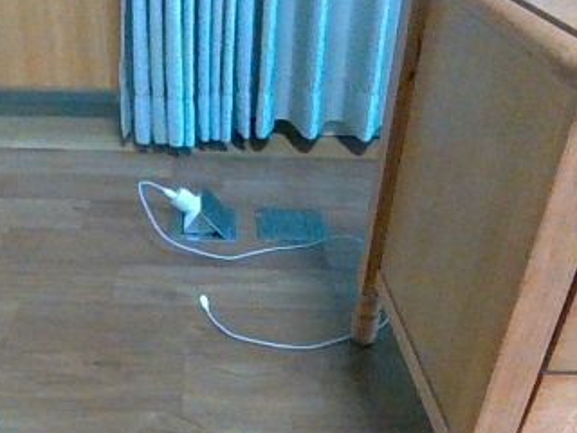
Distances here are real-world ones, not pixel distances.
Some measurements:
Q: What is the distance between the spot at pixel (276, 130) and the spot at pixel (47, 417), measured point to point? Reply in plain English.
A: The distance of the spot at pixel (276, 130) from the spot at pixel (47, 417) is about 0.948 m.
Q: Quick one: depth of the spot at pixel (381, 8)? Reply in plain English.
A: Seen from the camera, the spot at pixel (381, 8) lies at a depth of 1.430 m.
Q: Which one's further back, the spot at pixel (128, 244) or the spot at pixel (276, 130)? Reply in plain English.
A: In terms of distance to the camera, between the spot at pixel (128, 244) and the spot at pixel (276, 130) the larger belongs to the spot at pixel (276, 130).
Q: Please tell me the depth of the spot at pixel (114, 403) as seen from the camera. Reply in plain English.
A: The estimated depth of the spot at pixel (114, 403) from the camera is 0.844 m.
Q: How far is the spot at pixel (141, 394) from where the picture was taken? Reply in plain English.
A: The spot at pixel (141, 394) appears at a camera distance of 0.862 m.
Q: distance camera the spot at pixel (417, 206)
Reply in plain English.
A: The spot at pixel (417, 206) sits 0.762 m from the camera.
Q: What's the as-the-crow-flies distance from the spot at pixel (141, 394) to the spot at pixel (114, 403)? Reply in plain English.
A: Measured point to point, the spot at pixel (141, 394) and the spot at pixel (114, 403) are 0.036 m apart.
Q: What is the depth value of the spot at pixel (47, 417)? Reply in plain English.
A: From where the picture was taken, the spot at pixel (47, 417) is about 0.812 m away.
